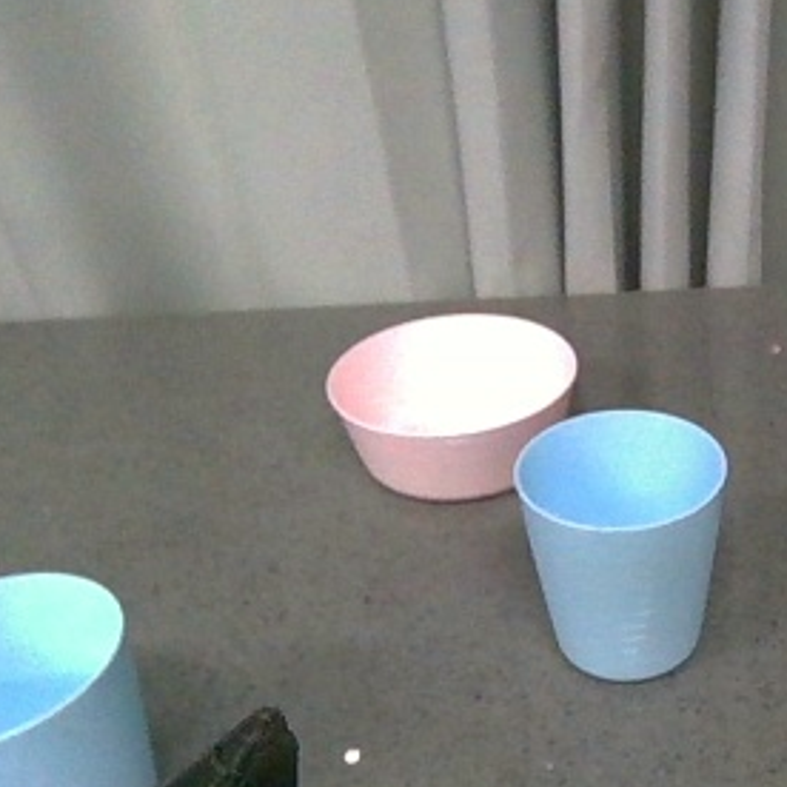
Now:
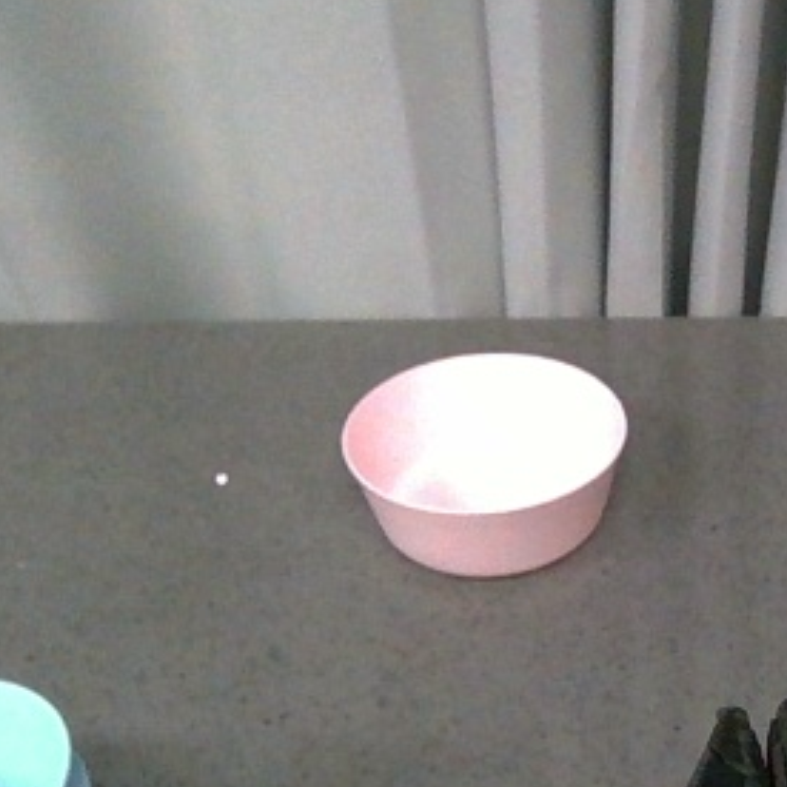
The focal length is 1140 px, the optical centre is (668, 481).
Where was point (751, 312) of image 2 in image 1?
[697, 284]
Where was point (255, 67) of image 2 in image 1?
[241, 77]
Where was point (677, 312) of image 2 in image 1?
[629, 287]
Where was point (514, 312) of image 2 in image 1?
[482, 293]
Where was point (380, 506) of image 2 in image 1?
[362, 438]
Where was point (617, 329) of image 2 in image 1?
[575, 303]
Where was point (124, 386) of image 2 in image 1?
[131, 366]
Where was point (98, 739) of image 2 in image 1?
hidden
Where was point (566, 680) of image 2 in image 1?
[527, 576]
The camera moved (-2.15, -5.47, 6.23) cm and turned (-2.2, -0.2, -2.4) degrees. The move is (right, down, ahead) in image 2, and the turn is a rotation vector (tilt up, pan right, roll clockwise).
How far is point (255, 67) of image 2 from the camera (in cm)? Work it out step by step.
Same point in image 1: (241, 77)
Lens distortion: small
Corrected for the turn = (241, 77) rotated by (2.2, 0.2, 2.4) degrees = (258, 10)
Shift in y = 10 - 67 = -57 px
Pixels from centre = 10 - 481 = -471 px
Depth = (focal length · move down - pixels from centre · move ahead) / shift = (1140 · (-5.47) - (-471) · 6.23) / (-57) = (-6235.8 - (-2934.33)) / (-57) = -3301.47 / (-57) = 57.9 cm
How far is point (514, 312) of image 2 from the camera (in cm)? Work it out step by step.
Same point in image 1: (482, 293)
Lens distortion: small
Corrected for the turn = (482, 293) rotated by (2.2, 0.2, 2.4) degrees = (494, 240)
Shift in y = 240 - 312 = -72 px
Pixels from centre = 240 - 481 = -241 px
Depth = (focal length · move down - pixels from centre · move ahead) / shift = (1140 · (-5.47) - (-241) · 6.23) / (-72) = (-6235.8 - (-1501.43)) / (-72) = -4734.37 / (-72) = 65.8 cm
